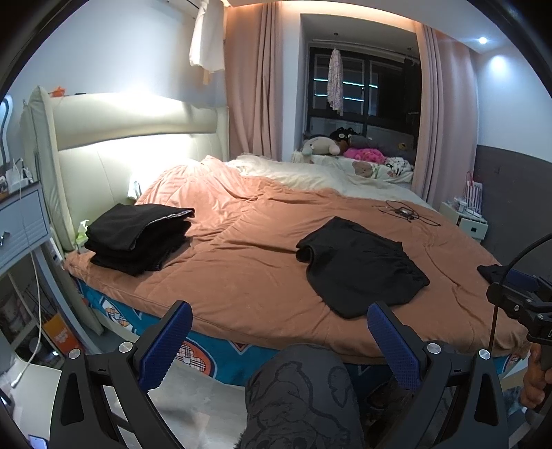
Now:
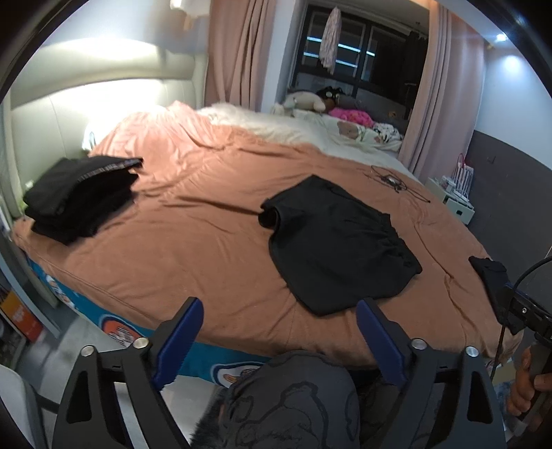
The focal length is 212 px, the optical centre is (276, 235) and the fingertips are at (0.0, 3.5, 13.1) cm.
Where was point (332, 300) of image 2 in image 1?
[357, 307]
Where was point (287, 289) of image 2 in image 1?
[323, 302]
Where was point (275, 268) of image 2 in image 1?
[313, 289]
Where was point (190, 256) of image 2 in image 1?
[248, 284]
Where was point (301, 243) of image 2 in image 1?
[331, 271]
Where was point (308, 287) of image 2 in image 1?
[339, 300]
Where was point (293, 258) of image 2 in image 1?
[325, 281]
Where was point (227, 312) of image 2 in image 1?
[281, 319]
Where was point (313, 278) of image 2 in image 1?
[342, 294]
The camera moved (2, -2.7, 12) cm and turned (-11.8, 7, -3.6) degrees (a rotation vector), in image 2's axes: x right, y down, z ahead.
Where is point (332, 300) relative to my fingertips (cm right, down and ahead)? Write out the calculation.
Same point in image 1: (357, 307)
Lens distortion: too large to triangulate
Depth by eye ~ 28.7 cm
Right of the camera ~ 7.9 cm
Down from the camera ~ 9.3 cm
Offset = (right, down, depth) - fingertips = (7.9, 9.3, 28.7) - (0.0, 3.5, 13.1) = (7.9, 5.8, 15.6) cm
If I closed now, would that point be between the fingertips? no
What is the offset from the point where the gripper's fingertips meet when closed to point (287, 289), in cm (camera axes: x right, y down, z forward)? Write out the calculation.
Same point in image 1: (323, 302)
Lens distortion: too large to triangulate
Depth by eye ~ 30.5 cm
Right of the camera ~ 1.5 cm
Down from the camera ~ 7.9 cm
Offset = (right, down, depth) - fingertips = (1.5, 7.9, 30.5) - (0.0, 3.5, 13.1) = (1.5, 4.4, 17.4) cm
If I closed now, would that point be between the fingertips? no
